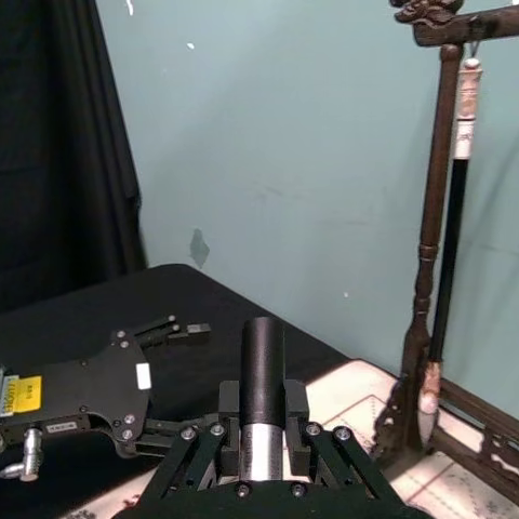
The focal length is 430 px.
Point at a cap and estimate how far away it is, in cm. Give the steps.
Position in the image: (263, 373)
Endpoints: (262, 317), (262, 423)
Span in the image = 423 - 317 = 106 px
Actual span ~ 4.0 cm
Distance = focal length * actual span / span in the image = 430 * 4.0 / 106 = 16.2 cm
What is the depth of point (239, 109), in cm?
54.0
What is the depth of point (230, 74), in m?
0.532
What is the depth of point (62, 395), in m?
0.270
